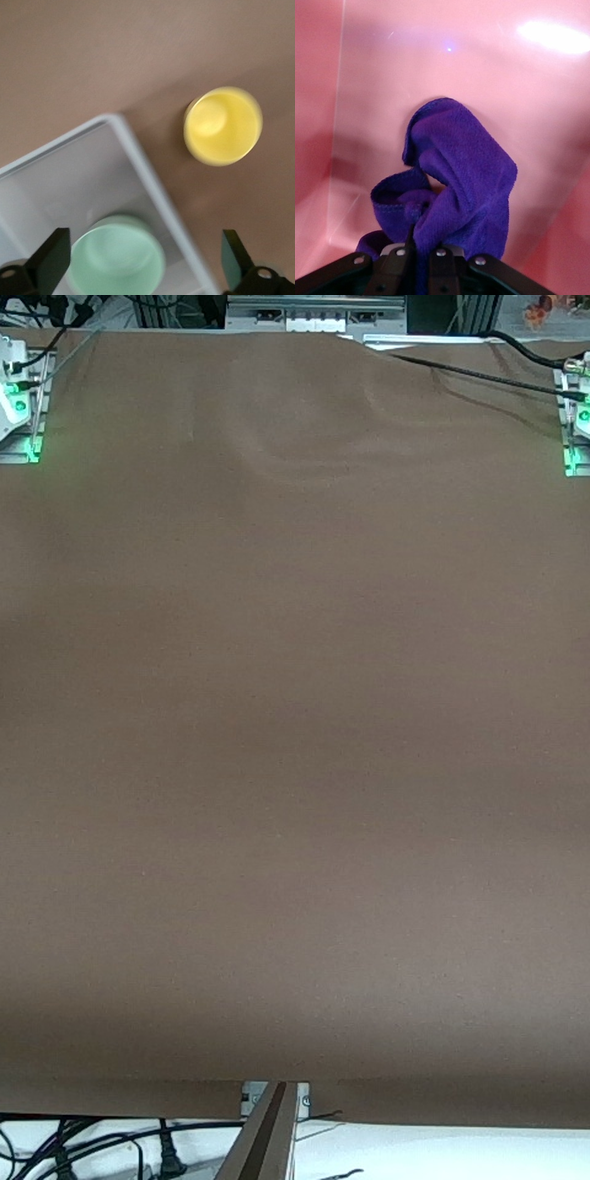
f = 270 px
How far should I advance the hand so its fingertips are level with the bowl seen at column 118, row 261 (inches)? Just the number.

8.1

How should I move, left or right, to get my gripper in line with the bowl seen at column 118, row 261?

left

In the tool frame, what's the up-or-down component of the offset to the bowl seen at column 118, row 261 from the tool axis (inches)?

down 5.6

